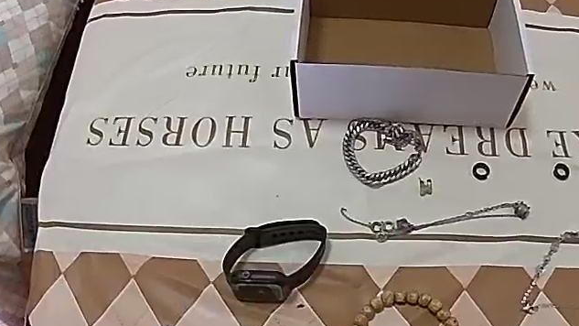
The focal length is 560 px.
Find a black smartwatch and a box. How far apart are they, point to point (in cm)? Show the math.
Black smartwatch: pixel (248, 284), depth ≈ 38.0 cm
Box: pixel (425, 44), depth ≈ 49.1 cm
Difference across the image ≈ 24.7 cm
Depth difference = 49.1 − 38.0 = 11.1 cm
Total distance = √(difference across the image² + depth difference²) = √(24.7² + 11.1²) = 27.1 cm
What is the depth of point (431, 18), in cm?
49.7
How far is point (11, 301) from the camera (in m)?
0.511
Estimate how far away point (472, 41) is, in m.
0.494
